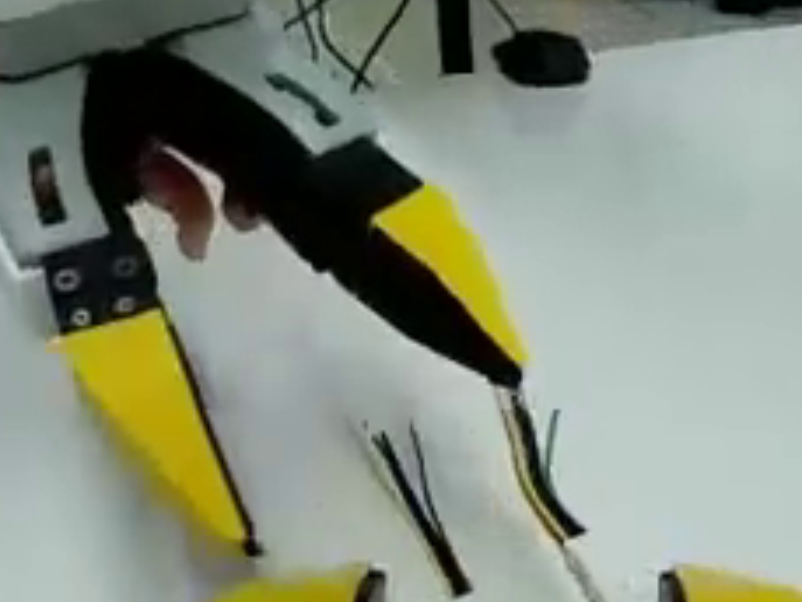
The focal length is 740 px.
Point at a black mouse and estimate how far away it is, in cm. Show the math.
Location: (530, 57)
Opposite edges: (495, 57), (590, 57)
Size in the image = 590 - 495 = 95 px
True size ≈ 7.7 cm
Distance = focal length * true size / size in the image = 740 * 7.7 / 95 = 60.0 cm
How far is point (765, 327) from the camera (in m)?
0.277
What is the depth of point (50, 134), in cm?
14.9
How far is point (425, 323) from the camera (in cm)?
16.3
